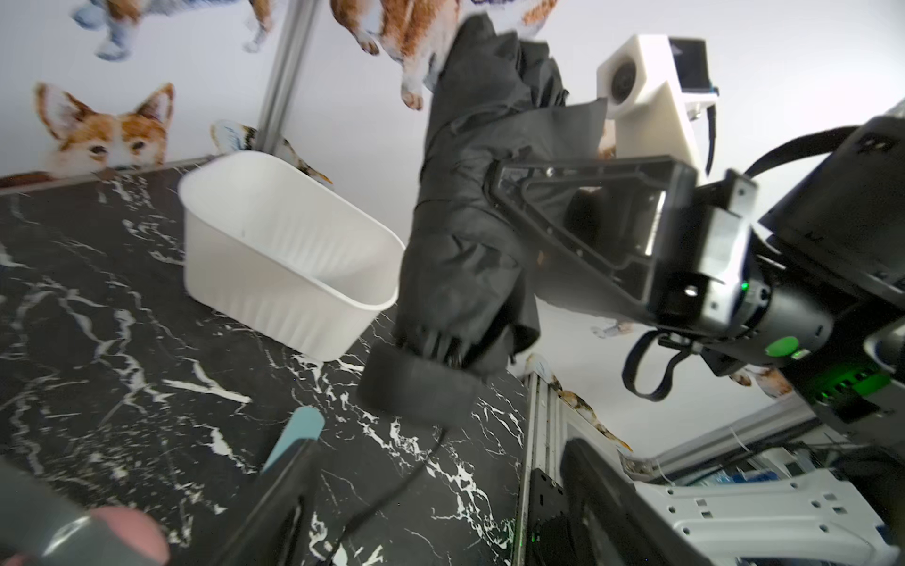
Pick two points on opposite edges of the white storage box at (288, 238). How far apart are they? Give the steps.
Real size ~ 19.1 cm
Edge pixels: (245, 324), (317, 183)
Size in pixels = sqrt((317 - 245)**2 + (324 - 183)**2) = 158 px
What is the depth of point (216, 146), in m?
0.567
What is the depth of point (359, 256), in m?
0.471
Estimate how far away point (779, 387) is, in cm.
54.8
